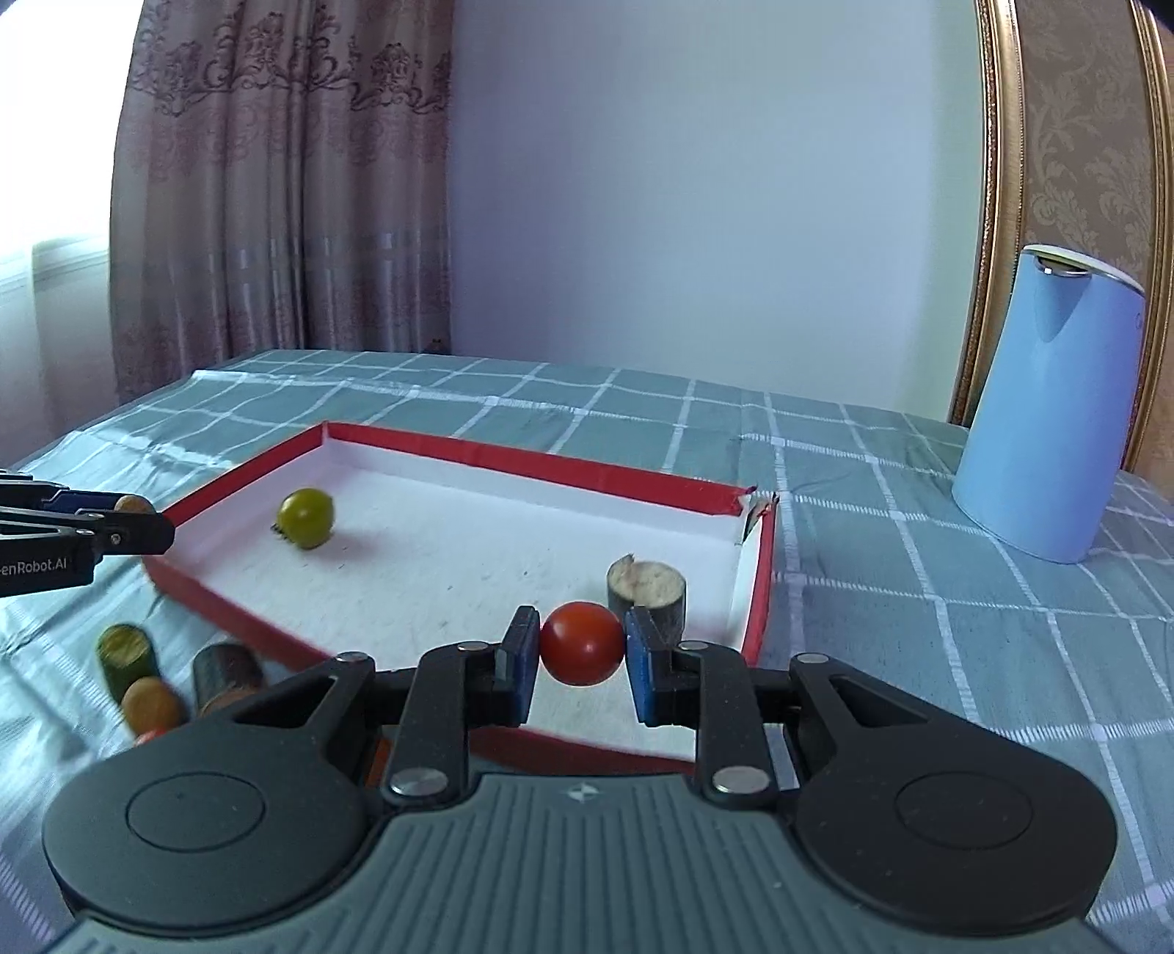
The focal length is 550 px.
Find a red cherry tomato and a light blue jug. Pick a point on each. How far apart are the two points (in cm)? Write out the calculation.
Red cherry tomato: at (580, 643), depth ≈ 12.3 cm
Light blue jug: at (1045, 445), depth ≈ 30.1 cm
Difference across the image ≈ 35.5 cm
Depth difference = 30.1 - 12.3 = 17.8 cm
Straight-line distance = √(difference across the image² + depth difference²) = √(35.5² + 17.8²) = 39.7 cm
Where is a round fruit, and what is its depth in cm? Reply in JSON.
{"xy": [307, 511], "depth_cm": 28.6}
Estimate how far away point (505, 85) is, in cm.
106.7
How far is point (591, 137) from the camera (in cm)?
103.9
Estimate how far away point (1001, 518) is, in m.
0.341
